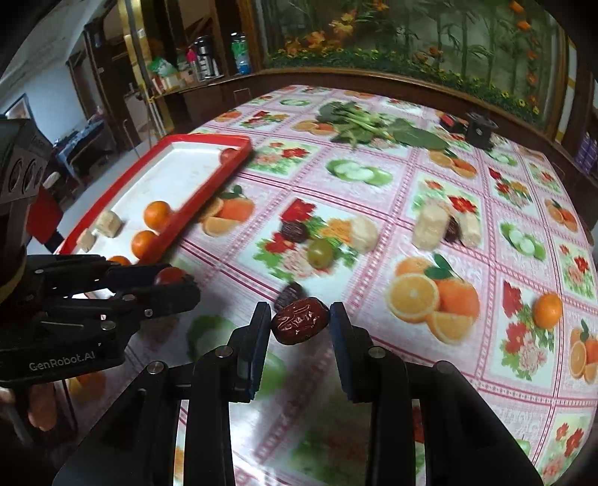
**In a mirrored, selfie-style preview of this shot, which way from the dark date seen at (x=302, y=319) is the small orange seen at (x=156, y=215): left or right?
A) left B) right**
B) right

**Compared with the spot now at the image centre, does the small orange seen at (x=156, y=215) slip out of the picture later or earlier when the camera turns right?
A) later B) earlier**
B) earlier

